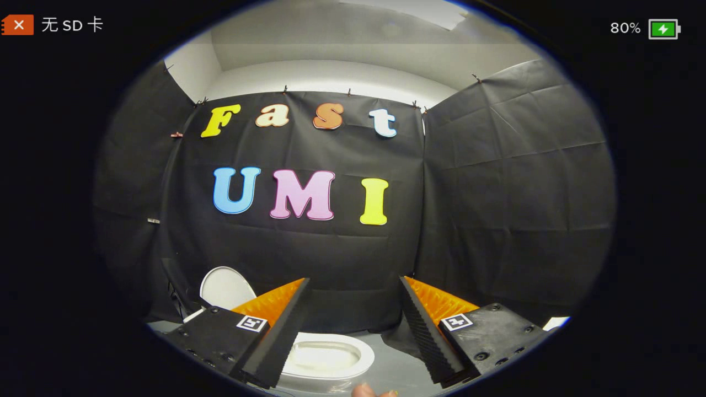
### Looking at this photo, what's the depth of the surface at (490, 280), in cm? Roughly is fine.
About 60 cm from the camera.

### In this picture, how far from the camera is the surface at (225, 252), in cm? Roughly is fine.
It's roughly 82 cm from the lens.

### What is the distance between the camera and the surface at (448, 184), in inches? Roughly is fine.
Roughly 38 in.

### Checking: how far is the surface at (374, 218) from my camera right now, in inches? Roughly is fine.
Looks like 41 in.

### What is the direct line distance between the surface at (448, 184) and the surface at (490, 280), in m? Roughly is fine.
Looks like 0.68 m.

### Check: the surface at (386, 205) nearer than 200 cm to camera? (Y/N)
Y

